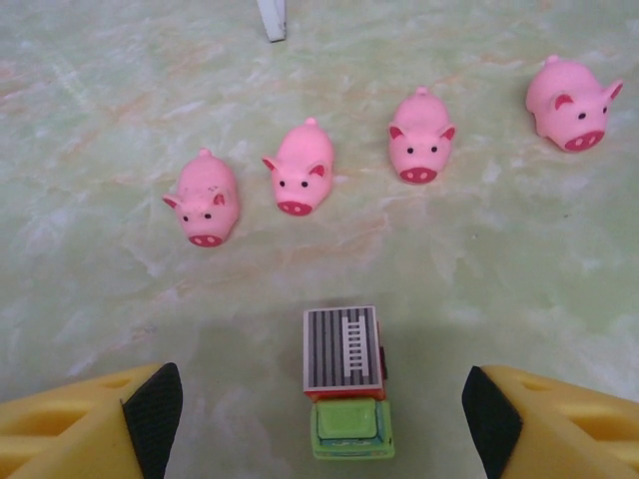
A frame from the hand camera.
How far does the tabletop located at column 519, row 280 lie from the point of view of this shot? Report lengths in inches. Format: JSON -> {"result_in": 6.7}
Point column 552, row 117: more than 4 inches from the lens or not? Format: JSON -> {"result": true}
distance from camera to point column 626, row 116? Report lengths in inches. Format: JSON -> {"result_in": 8.0}
